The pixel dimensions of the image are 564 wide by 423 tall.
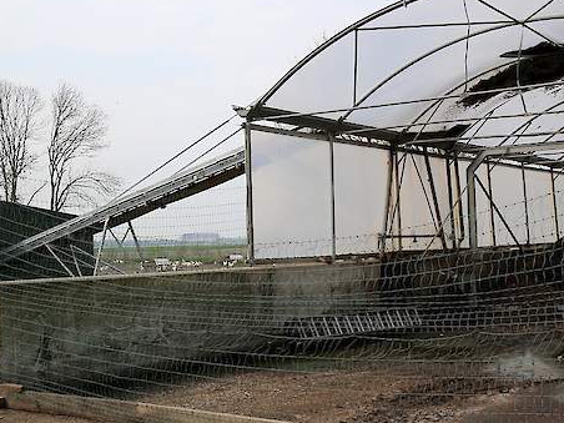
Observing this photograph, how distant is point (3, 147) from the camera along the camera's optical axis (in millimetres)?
39343

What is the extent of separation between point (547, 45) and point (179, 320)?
5681 millimetres

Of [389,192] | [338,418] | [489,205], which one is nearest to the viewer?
[338,418]

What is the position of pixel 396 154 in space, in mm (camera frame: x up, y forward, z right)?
(956, 13050, 1905)

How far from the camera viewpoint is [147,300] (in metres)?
8.75

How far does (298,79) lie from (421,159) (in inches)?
150

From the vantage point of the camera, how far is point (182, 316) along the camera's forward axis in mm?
8920

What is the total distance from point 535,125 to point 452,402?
7.73 meters

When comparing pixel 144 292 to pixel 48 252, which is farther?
pixel 48 252

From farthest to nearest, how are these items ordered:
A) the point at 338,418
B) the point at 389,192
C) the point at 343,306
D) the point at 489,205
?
the point at 489,205 → the point at 389,192 → the point at 343,306 → the point at 338,418

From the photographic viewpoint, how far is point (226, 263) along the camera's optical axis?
37.3 feet

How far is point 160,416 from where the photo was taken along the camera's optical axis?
6.56 meters

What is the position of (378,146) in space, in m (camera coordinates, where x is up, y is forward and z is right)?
(1.05, 12.64, 1.56)

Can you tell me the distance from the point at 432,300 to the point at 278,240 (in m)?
2.40

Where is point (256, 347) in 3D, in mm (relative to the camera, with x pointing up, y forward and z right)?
(-1653, 9888, -291)

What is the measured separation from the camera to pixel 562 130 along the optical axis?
12.6 metres

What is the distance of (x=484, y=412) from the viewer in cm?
637

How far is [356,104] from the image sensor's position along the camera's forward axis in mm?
10841

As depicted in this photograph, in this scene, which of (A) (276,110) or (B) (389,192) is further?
(B) (389,192)

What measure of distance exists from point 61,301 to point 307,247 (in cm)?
449

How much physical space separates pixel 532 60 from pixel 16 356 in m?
7.11

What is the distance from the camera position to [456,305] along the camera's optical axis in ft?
27.2

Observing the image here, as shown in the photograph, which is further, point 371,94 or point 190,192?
point 190,192
